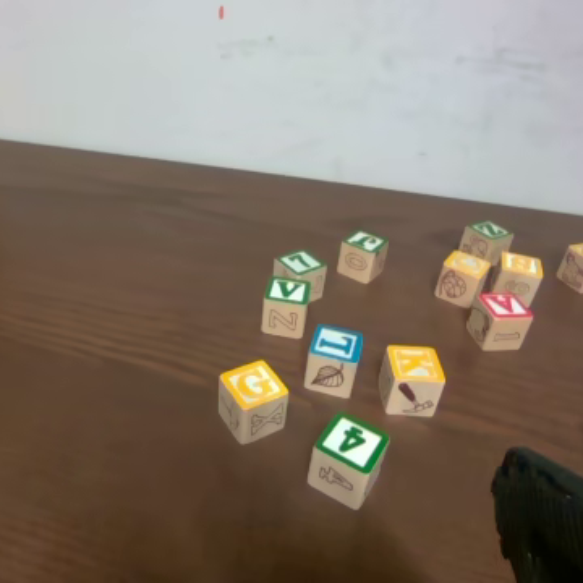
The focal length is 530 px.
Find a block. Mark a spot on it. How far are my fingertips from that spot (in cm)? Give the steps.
Where the fingertips would meet: at (231, 478), depth ≈ 9.5 cm
Block: at (350, 447), depth ≈ 26.2 cm
Ahead = object depth - fingertip depth = 26.2 - 9.5 = 16.7 cm
Right of the fingertips ≈ 5.8 cm
Down from the fingertips ≈ 4.4 cm
Total distance = sqrt(ahead^2 + right^2 + down^2) = sqrt(16.7^2 + 5.8^2 + 4.4^2) = 18.2 cm
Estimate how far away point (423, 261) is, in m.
0.470
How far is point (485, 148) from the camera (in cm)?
55.0
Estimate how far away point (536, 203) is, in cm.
56.8
